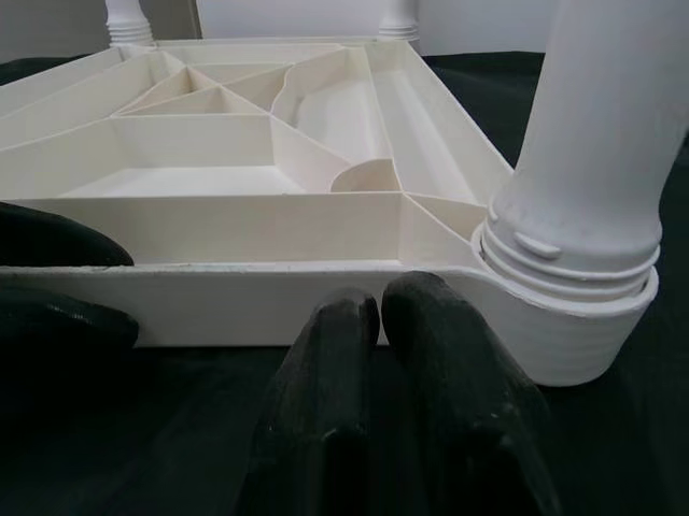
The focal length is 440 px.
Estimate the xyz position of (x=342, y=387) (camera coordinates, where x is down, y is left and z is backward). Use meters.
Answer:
(0.019, 0.000, -0.061)

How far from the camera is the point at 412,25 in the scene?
1.600 ft

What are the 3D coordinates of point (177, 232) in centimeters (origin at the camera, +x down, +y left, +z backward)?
(-0.8, 6.7, -17.6)

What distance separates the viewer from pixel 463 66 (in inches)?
17.54

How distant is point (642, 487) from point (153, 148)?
28.2 centimetres

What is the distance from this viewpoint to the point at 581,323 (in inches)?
4.61

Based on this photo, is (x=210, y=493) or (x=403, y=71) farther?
(x=403, y=71)

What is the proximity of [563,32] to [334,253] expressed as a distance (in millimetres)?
110

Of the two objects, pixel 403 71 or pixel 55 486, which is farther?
pixel 403 71

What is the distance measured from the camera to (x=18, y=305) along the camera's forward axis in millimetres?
111

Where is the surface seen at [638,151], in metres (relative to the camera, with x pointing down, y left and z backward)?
(-0.024, -0.070, -0.102)

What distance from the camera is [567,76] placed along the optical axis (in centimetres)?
9.8

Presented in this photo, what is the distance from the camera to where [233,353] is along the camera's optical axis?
14.9 centimetres

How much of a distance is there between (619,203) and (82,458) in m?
0.157

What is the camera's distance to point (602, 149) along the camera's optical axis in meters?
0.102

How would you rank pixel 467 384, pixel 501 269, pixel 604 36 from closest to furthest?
pixel 467 384, pixel 604 36, pixel 501 269

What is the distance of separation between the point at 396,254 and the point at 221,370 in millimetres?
82

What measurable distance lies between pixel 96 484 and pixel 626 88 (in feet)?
0.524

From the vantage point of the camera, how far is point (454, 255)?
144 millimetres

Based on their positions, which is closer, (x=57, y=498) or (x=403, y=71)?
(x=57, y=498)

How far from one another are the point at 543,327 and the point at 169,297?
11.1 centimetres

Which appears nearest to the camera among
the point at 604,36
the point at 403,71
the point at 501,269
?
the point at 604,36

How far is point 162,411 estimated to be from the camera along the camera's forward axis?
0.131m
